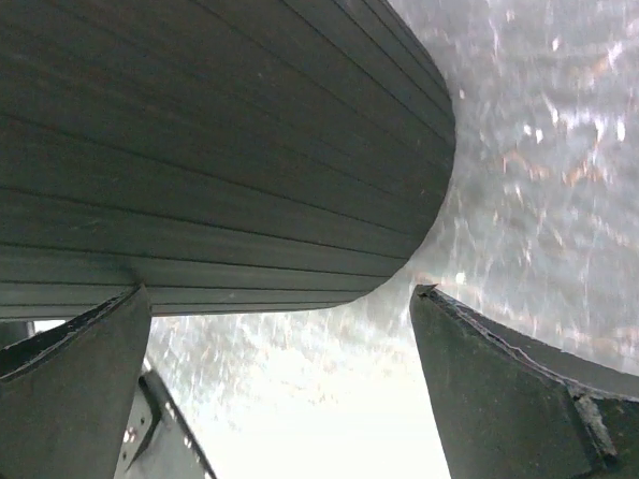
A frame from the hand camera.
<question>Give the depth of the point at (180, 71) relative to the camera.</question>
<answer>roughly 10.9 centimeters</answer>
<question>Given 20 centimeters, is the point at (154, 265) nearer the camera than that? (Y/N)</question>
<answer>Y</answer>
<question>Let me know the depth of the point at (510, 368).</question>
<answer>roughly 8.8 centimeters</answer>
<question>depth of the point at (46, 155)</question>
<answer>roughly 9.3 centimeters</answer>
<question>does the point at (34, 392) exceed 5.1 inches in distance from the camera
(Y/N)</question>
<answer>N</answer>
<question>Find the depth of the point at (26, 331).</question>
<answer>roughly 34.9 centimeters</answer>
